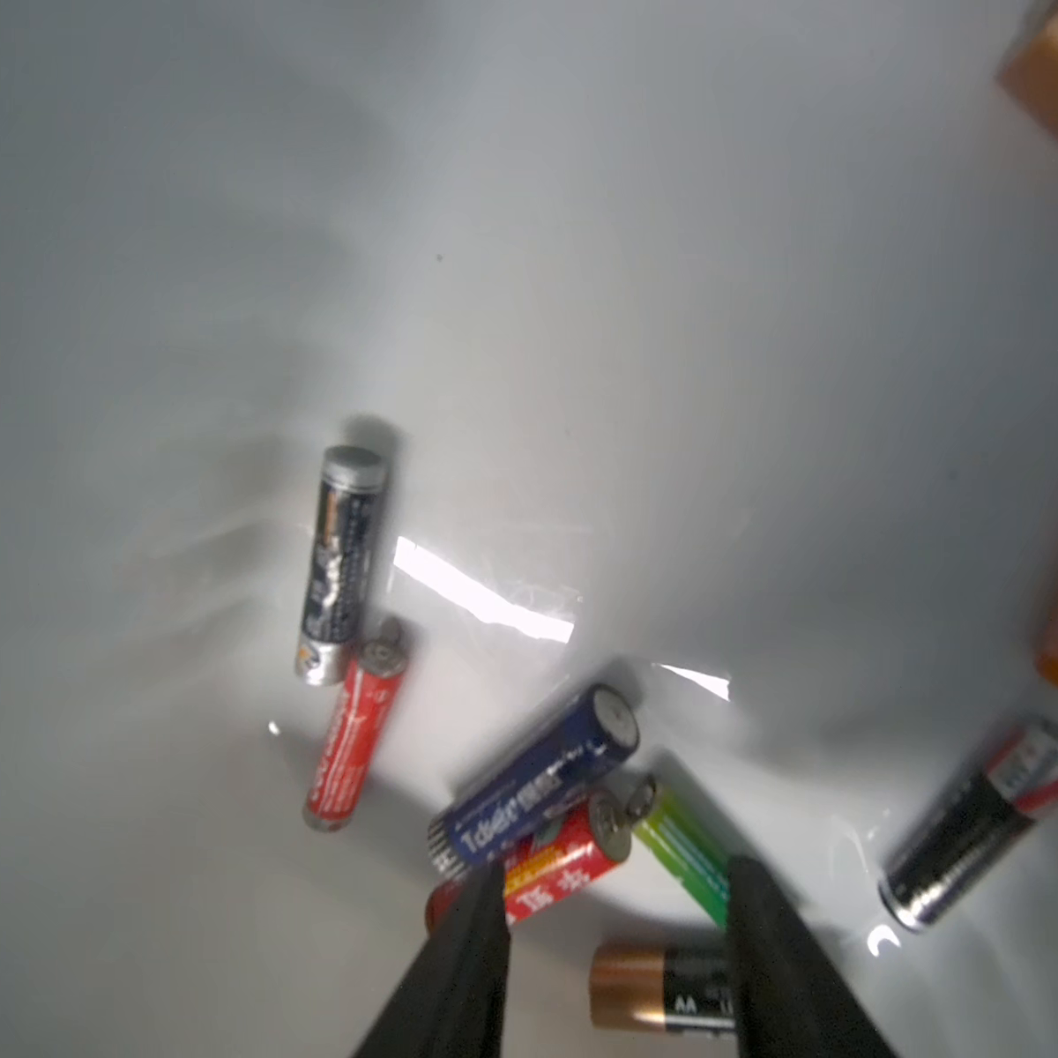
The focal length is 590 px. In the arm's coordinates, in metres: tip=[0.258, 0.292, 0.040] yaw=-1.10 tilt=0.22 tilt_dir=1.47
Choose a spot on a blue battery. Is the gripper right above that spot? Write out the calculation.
Blue battery: at (543, 780)
Spot straight below the gripper: (624, 774)
Offset right in the picture ~ -0.013 m
Offset up in the picture ~ 0.005 m
Picture right, in the arm's axes = (cos(yaw), sin(yaw)) = (cos(-1.10), sin(-1.10)) = (0.454, -0.891)
Picture up, in the arm's axes = (-sin(yaw), cos(yaw)) = (0.891, 0.454)
Move = offset right * picture right + offset up * picture up = -0.013 * (0.454, -0.891) + 0.005 * (0.891, 0.454) = (-0.001, 0.014) m
New position = tip + move = (0.258, 0.292) + (-0.001, 0.014) = (0.257, 0.306) m
Distance to move = sqrt((-0.001)**2 + 0.014**2) = 0.014 m
Lined up (within 0.02 m)? 0.014 < 0.02, so yes
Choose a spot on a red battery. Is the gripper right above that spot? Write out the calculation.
Red battery: at (378, 666)
Spot straight below the gripper: (624, 774)
Offset right in the picture ~ -0.046 m
Offset up in the picture ~ 0.021 m
Picture right, in the arm's axes = (cos(yaw), sin(yaw)) = (cos(-1.10), sin(-1.10)) = (0.454, -0.891)
Picture up, in the arm's axes = (-sin(yaw), cos(yaw)) = (0.891, 0.454)
Move = offset right * picture right + offset up * picture up = -0.046 * (0.454, -0.891) + 0.021 * (0.891, 0.454) = (-0.002, 0.051) m
New position = tip + move = (0.258, 0.292) + (-0.002, 0.051) = (0.256, 0.343) m
Distance to move = sqrt((-0.002)**2 + 0.051**2) = 0.051 m
Lined up (within 0.02 m)? 0.051 >= 0.02, so no
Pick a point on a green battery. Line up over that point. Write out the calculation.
Green battery: at (690, 853)
Spot straight below the gripper: (624, 774)
Offset right in the picture ~ 0.014 m
Offset up in the picture ~ -0.010 m
Picture right, in the arm's axes = (cos(yaw), sin(yaw)) = (cos(-1.10), sin(-1.10)) = (0.454, -0.891)
Picture up, in the arm's axes = (-sin(yaw), cos(yaw)) = (0.891, 0.454)
Move = offset right * picture right + offset up * picture up = 0.014 * (0.454, -0.891) + (-0.010) * (0.891, 0.454) = (-0.003, -0.017) m
New position = tip + move = (0.258, 0.292) + (-0.003, -0.017) = (0.255, 0.275) m
Distance to move = sqrt((-0.003)**2 + (-0.017)**2) = 0.017 m
Lined up before the move (within 0.02 m)? 0.017 < 0.02, so yes
